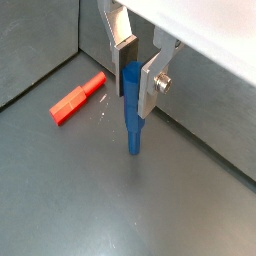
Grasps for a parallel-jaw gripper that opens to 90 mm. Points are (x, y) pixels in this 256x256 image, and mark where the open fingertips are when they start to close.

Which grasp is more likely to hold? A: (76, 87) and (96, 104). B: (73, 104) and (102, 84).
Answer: A

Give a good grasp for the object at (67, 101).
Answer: [[80, 83], [97, 105]]

